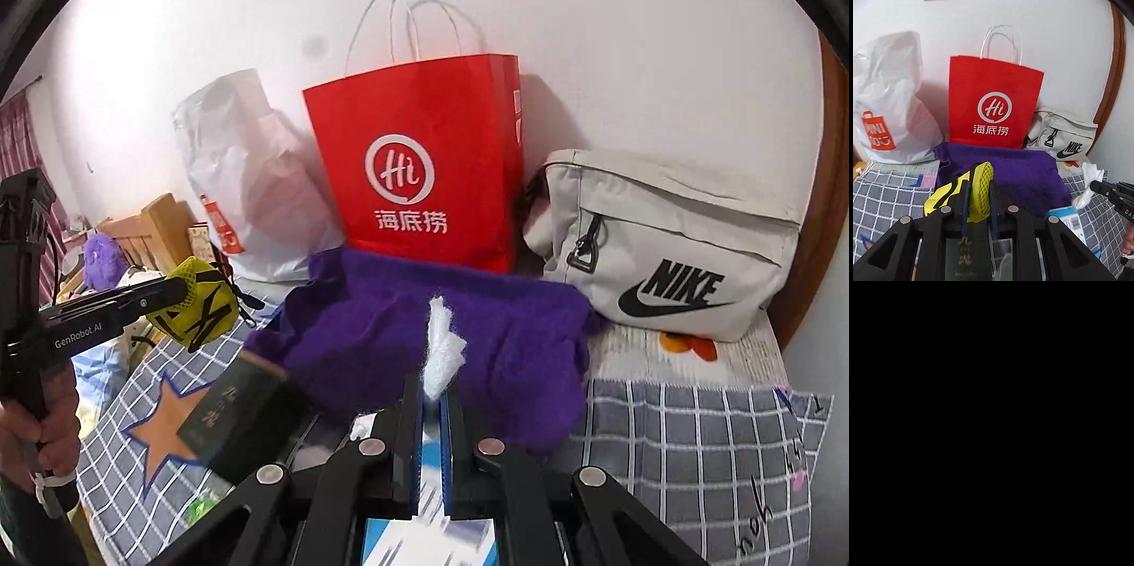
### what is distance of the white plastic bag seen at (889, 103) to the camera
I need it in cm. Return JSON.
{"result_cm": 18.3}

### depth from camera for the purple towel seen at (1023, 173)
I need it in cm. Return JSON.
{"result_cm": 37.2}

### I need to know which is nearer the camera, pixel (980, 182) or the red paper bag seen at (993, 90). Return JSON.
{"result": "pixel (980, 182)"}

### Pixel (1038, 73): how much farther than pixel (1010, 207)? I need it in cm. Return JSON.
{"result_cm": 21.0}

### closer one? pixel (970, 117) / pixel (1052, 166)
Return JSON.
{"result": "pixel (970, 117)"}

### Please report the distance between the lens and pixel (1038, 130). I need it in cm. Return JSON.
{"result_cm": 42.0}

